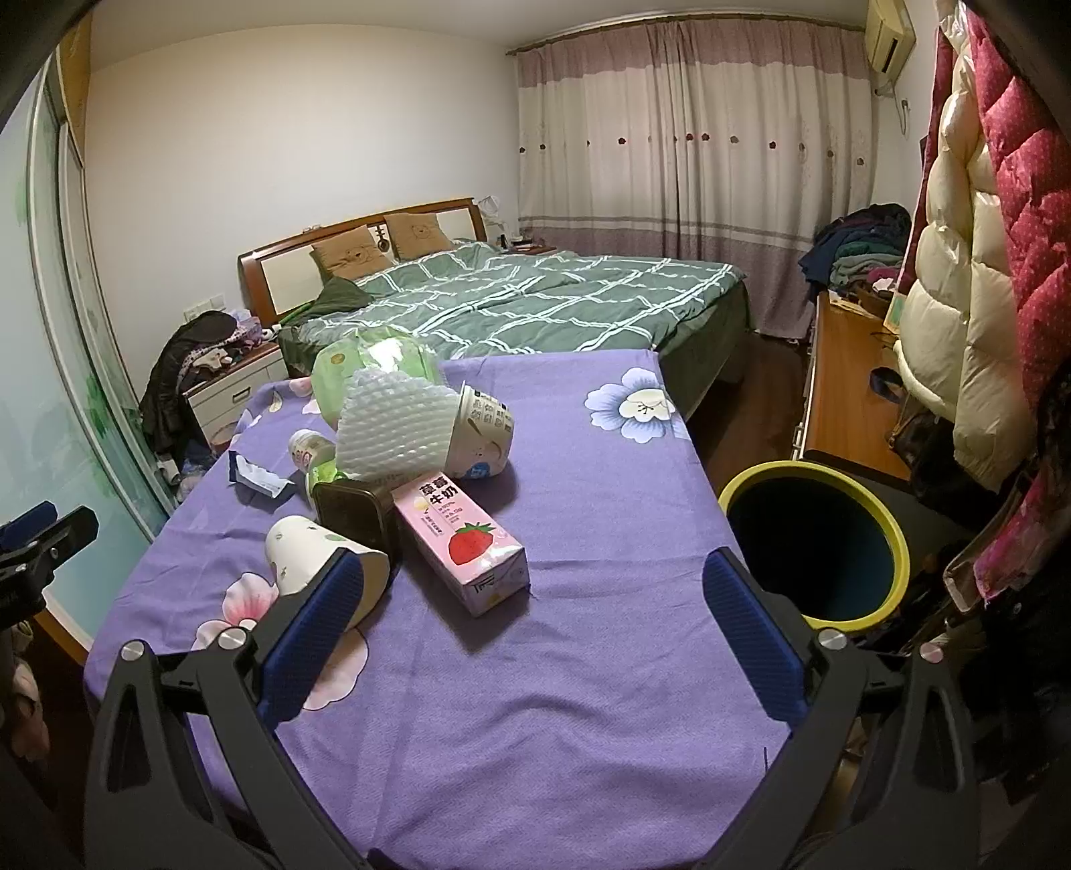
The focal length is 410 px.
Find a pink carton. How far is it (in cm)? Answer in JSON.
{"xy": [470, 551], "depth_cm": 25.3}
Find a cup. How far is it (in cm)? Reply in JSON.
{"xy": [299, 545], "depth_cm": 24.4}
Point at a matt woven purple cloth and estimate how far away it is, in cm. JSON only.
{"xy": [589, 723], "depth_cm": 18.3}
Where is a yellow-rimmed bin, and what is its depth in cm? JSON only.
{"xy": [820, 542], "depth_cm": 40.5}
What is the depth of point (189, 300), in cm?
158.1
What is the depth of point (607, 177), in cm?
272.1
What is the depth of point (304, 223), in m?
1.981
